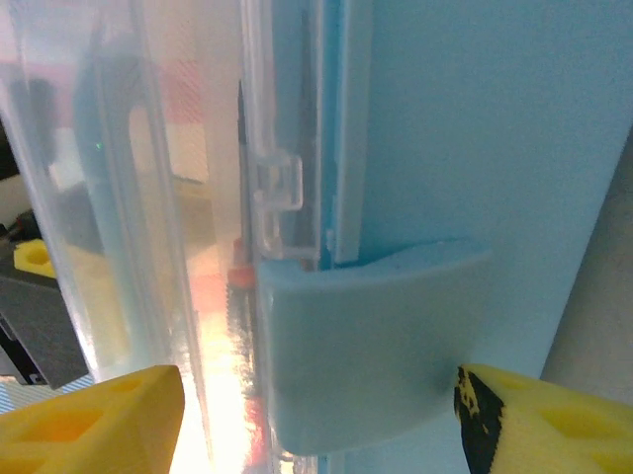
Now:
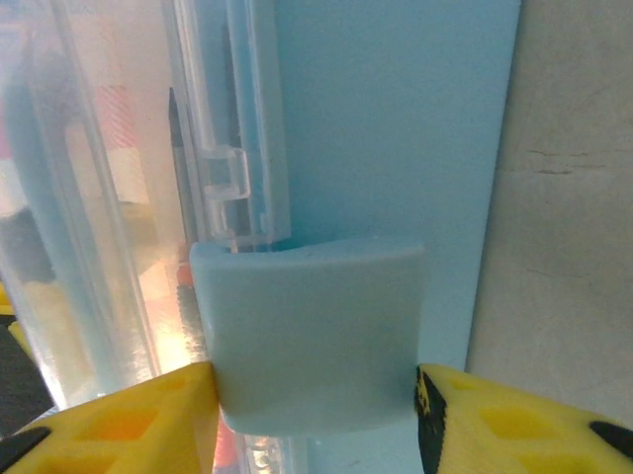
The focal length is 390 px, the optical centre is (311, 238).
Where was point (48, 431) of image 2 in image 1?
on the gripper
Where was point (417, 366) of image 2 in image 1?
on the gripper
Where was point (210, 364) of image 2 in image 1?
moved
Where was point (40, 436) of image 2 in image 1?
on the gripper
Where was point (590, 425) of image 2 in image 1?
on the gripper
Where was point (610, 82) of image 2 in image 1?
out of view
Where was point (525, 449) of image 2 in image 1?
on the gripper
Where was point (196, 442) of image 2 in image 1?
on the gripper
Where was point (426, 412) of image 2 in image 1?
on the gripper
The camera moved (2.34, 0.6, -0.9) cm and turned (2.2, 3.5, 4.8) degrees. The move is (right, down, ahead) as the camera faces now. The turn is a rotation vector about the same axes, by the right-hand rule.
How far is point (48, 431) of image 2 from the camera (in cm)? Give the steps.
In image 1: it moves with the camera, so can't triangulate
Depth ≈ 6.2 cm
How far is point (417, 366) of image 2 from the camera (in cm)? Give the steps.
In image 1: it moves with the camera, so can't triangulate
Depth ≈ 9.1 cm
